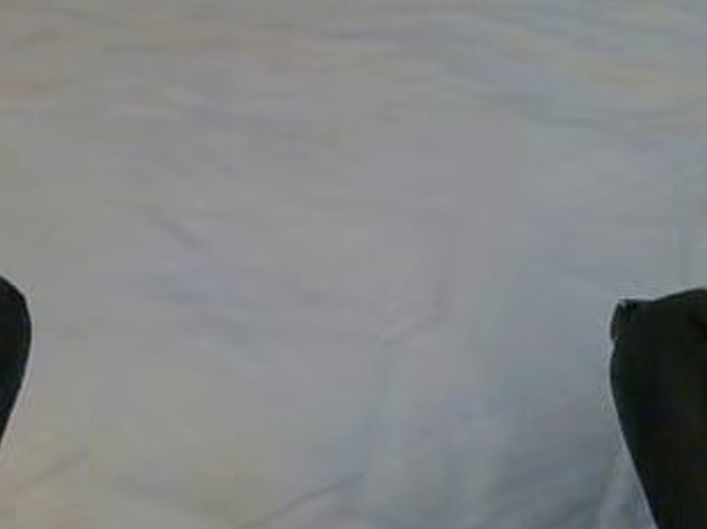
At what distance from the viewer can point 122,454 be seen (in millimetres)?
385

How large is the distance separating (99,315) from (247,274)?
8.1 cm

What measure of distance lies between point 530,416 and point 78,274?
9.51 inches

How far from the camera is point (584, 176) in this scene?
0.57 metres

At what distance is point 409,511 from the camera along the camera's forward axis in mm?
402

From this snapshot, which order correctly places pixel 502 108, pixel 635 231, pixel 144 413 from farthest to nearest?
1. pixel 502 108
2. pixel 635 231
3. pixel 144 413

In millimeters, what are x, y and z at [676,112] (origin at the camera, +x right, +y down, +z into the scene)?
(207, -98, 630)

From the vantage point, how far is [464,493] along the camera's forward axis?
1.363 feet

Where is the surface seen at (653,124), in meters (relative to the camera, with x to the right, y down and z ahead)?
(0.189, -0.089, 0.619)

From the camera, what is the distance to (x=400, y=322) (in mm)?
462

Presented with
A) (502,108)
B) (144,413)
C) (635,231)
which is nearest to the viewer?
(144,413)

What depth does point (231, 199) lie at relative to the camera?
551 mm

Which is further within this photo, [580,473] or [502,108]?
[502,108]

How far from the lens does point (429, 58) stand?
0.72m

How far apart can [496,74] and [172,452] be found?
408 mm

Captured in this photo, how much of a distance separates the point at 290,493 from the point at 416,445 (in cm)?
6.2

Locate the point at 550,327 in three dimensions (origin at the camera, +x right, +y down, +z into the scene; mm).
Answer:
(95, 31, 474)

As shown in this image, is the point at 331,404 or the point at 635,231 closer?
the point at 331,404

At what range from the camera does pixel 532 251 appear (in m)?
0.51

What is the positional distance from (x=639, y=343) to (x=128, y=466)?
0.32 meters

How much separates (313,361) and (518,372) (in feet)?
0.32

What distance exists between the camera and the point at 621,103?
642mm

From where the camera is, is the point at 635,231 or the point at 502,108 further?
the point at 502,108
